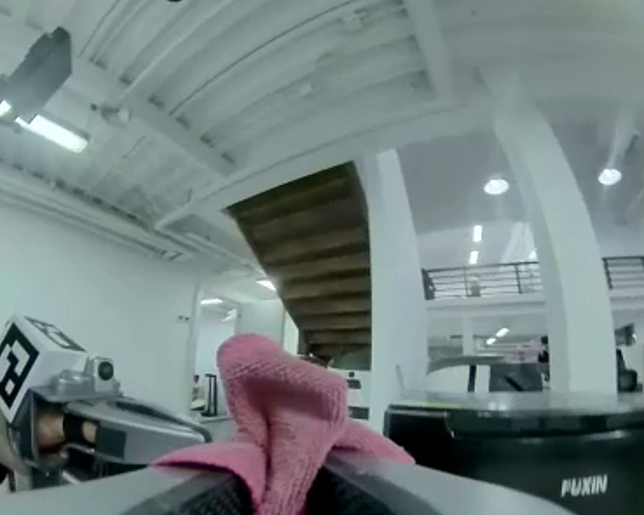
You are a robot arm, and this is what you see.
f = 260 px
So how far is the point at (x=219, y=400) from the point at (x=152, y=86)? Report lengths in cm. 439.0cm
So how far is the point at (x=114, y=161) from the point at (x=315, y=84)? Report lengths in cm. 188.3cm
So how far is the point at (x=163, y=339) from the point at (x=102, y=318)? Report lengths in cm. 87.1cm
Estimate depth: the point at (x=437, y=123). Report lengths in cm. 161.9cm
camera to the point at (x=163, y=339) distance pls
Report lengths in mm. 2936mm
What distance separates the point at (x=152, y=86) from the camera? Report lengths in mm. 1504mm
